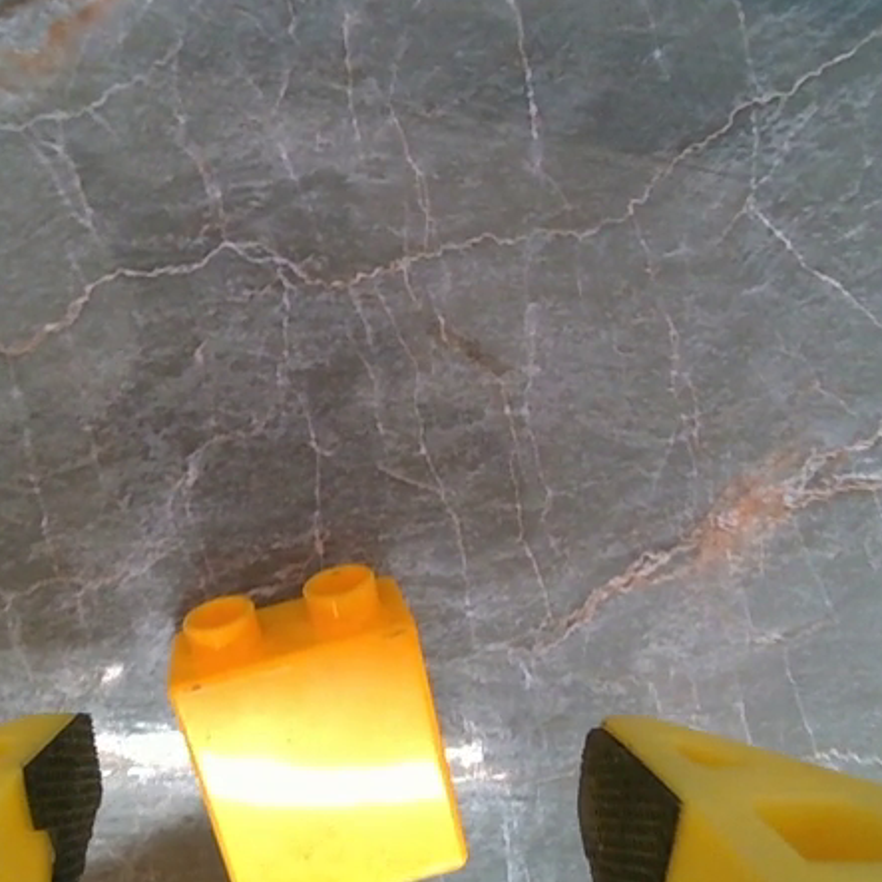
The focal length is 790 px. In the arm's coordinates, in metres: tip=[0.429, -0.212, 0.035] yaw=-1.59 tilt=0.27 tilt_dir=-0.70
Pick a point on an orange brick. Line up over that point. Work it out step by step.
Orange brick: at (315, 769)
Going straight down, the gripper lands at: (333, 732)
Error right in the image ≈ -0.003 m
Error up in the image ≈ -0.005 m
Image right, in the arm's axes = (cos(yaw), sin(yaw)) = (cos(-1.59), sin(-1.59)) = (-0.019, -1.000)
Image up, in the arm's axes = (-sin(yaw), cos(yaw)) = (1.000, -0.019)
Move = error right × image right + error up × image up = -0.003 × (-0.019, -1.000) + (-0.005) × (1.000, -0.019) = (-0.005, 0.003) m
Target = tip + move = (0.429, -0.212) + (-0.005, 0.003) = (0.424, -0.209) m
Distance to move = √((-0.005)² + 0.003²) = 0.006 m
Lined up to begin with (within 0.02 m)? 0.006 < 0.02, so yes
